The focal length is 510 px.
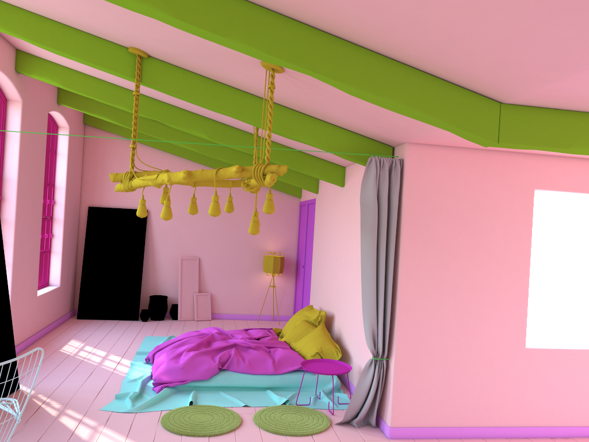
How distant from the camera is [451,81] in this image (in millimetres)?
3297

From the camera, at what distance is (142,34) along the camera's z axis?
4379 mm

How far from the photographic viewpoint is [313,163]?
7.27 m

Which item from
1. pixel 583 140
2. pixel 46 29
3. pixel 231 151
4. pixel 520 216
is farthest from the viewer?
pixel 231 151

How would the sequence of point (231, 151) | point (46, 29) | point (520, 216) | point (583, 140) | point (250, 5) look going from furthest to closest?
point (231, 151) > point (520, 216) > point (46, 29) > point (583, 140) > point (250, 5)

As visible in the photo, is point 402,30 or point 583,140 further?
point 583,140

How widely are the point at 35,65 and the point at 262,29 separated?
4.85 meters

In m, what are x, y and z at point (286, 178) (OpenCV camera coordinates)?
(-0.15, -0.85, 9.05)

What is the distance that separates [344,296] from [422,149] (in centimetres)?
266

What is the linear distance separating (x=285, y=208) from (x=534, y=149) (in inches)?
301

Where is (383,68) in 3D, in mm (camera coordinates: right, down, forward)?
(564, -1002, 3236)

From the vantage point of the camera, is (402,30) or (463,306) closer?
(402,30)

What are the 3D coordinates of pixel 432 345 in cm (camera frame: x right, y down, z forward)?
(138, 119, 511)

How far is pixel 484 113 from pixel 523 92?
0.92 feet

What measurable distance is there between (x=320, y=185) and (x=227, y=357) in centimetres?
376

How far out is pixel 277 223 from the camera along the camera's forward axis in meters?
10.9

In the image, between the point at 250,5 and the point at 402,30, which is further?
the point at 250,5

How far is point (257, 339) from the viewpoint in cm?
750

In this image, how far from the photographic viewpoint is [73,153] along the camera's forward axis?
9606 mm

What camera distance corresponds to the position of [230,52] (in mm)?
4116

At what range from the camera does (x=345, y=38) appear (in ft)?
10.4

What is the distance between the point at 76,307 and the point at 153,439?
639 centimetres

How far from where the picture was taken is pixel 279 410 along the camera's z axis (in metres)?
5.55
